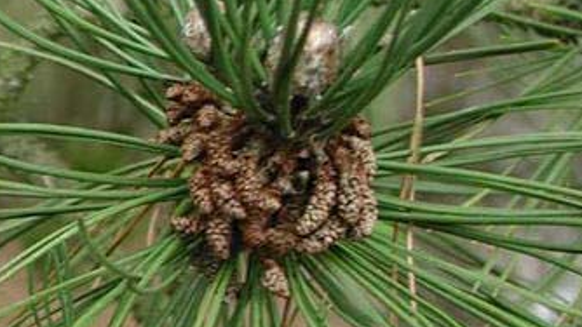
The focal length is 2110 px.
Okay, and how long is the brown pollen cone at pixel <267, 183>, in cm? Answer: 5.0 centimetres.
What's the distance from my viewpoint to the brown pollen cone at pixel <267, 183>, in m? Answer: 0.463 metres.
